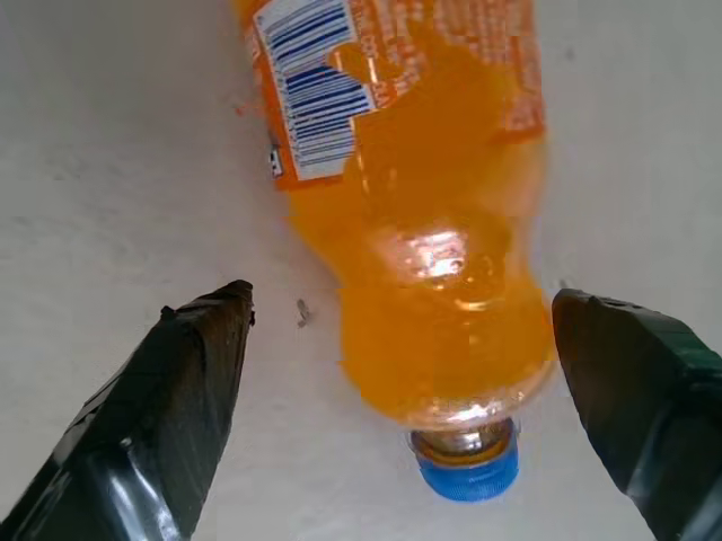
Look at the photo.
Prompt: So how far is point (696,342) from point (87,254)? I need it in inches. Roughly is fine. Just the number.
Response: 5

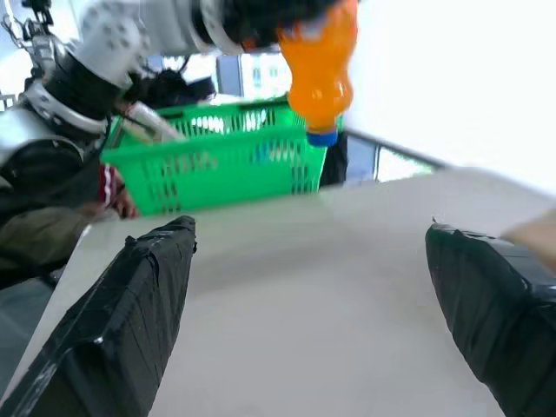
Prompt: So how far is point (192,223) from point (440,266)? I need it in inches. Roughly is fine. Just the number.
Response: 3

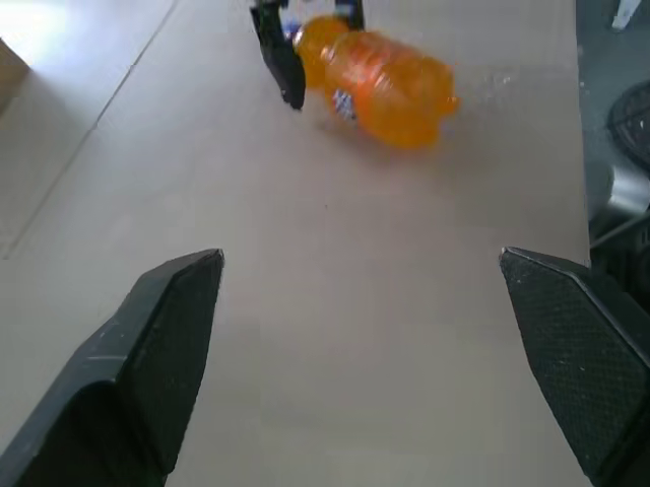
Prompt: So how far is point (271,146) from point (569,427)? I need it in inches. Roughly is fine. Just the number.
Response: 11

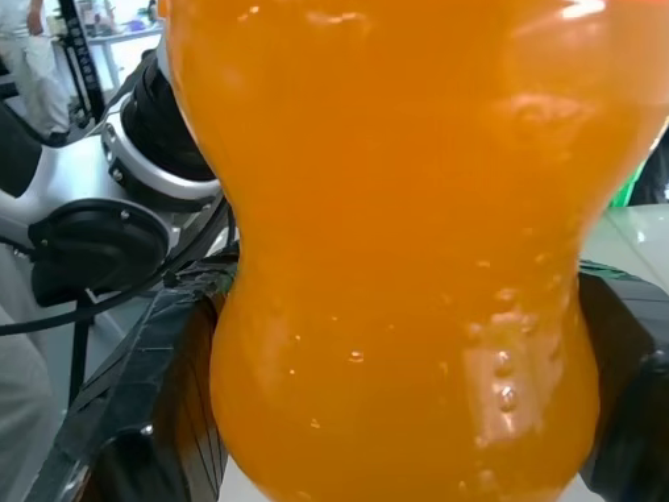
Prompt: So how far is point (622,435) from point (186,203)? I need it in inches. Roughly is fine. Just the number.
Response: 10

